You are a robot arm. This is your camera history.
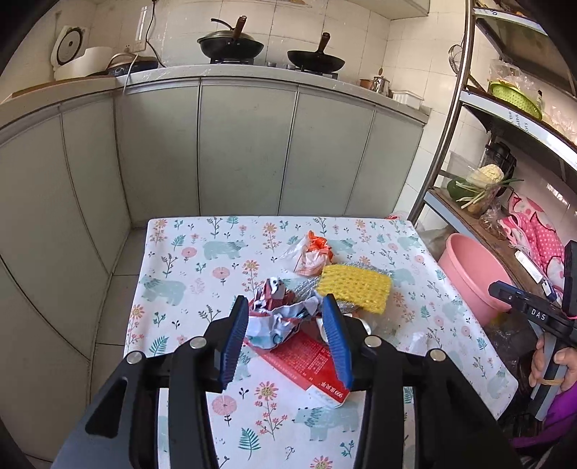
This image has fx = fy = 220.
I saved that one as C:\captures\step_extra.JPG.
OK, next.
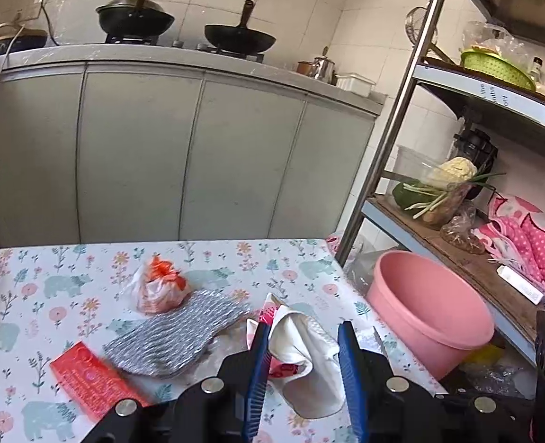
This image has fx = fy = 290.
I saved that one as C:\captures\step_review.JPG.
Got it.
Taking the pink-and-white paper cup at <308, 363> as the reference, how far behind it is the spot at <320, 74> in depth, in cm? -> approx. 115 cm
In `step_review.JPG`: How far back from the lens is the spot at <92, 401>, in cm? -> approx. 16 cm
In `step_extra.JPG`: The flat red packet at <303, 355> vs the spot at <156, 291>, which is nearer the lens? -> the flat red packet at <303, 355>
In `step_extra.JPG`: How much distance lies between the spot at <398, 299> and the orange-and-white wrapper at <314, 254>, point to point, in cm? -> approx. 15 cm
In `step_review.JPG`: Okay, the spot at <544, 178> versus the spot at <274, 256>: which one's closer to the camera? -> the spot at <274, 256>
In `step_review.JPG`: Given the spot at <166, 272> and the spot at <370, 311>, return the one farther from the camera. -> the spot at <370, 311>
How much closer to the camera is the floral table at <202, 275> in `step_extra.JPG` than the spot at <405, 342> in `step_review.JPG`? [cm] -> 6 cm
